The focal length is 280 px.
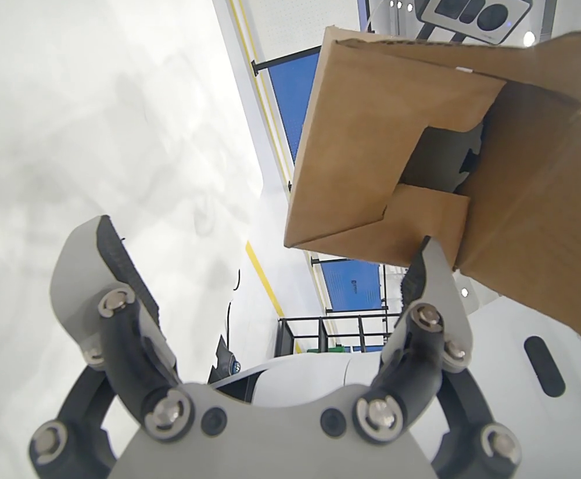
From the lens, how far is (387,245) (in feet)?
0.41

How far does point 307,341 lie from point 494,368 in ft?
9.11

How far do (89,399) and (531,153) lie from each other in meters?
0.15

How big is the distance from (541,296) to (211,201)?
15.66 inches

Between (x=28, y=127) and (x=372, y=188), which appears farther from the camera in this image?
(x=28, y=127)

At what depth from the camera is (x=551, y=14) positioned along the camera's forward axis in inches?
122.34

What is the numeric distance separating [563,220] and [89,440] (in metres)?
0.14

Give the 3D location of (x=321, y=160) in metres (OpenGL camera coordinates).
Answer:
(0.011, 0.028, -0.099)

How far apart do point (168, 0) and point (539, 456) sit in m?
0.69

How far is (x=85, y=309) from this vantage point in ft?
0.24

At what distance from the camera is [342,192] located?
109 mm

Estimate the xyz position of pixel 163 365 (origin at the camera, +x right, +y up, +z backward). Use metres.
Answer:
(-0.033, -0.033, -0.072)

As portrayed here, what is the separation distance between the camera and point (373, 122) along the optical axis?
8.9 cm

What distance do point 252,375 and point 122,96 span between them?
1.934 feet

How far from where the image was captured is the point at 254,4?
2323 mm

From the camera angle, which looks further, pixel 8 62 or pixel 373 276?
pixel 373 276

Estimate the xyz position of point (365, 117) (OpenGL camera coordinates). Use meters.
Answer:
(0.024, 0.039, -0.088)

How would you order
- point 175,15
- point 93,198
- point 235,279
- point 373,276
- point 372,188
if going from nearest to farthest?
point 372,188 → point 93,198 → point 175,15 → point 235,279 → point 373,276

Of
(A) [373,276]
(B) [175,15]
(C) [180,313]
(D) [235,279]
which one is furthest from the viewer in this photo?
(A) [373,276]

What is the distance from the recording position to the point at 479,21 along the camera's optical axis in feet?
0.57

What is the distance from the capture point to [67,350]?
0.598 feet

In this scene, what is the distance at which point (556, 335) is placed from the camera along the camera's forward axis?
1.032 ft

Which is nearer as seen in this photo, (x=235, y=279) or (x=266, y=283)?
(x=235, y=279)
